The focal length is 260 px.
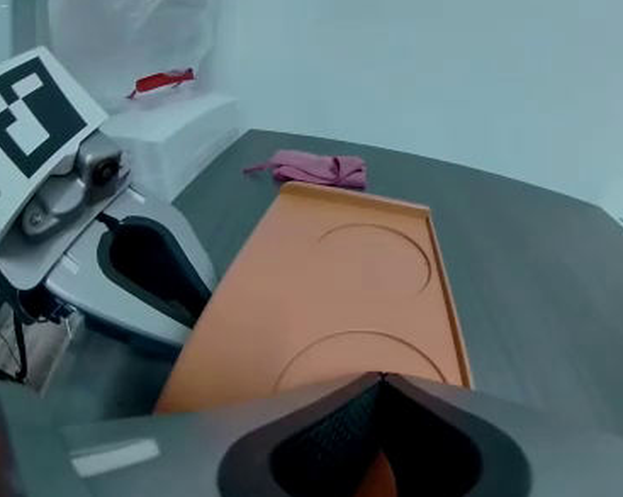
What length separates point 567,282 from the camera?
24.7cm

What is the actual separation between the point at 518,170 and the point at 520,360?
2.014ft

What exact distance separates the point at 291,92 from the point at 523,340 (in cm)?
61.5

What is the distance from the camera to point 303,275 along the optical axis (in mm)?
156

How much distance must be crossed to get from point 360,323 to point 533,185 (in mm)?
750

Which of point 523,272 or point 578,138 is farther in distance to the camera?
point 578,138

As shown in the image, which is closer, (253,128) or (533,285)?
(533,285)

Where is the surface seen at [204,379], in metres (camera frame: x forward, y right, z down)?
(0.120, -0.055, 0.062)

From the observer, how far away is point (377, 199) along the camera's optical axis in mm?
212

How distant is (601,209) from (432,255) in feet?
3.062

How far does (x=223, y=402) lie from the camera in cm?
11.9

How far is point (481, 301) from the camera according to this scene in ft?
0.754

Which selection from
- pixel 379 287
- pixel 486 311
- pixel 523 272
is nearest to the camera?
pixel 379 287

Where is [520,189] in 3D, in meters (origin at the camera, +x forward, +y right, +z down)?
(0.496, 0.514, -0.158)

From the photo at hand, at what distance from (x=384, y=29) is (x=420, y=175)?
0.317 m

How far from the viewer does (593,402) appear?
0.401 ft

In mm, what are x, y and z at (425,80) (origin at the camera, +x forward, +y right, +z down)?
(461, 225, -372)

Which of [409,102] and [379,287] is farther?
[409,102]

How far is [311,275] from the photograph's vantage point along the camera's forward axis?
0.157 metres

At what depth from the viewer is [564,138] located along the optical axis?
0.440 metres

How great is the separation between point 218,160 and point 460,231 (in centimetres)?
41.9

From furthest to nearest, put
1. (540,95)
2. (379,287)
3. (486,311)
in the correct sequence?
(540,95), (486,311), (379,287)

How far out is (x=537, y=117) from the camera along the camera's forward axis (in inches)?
17.13
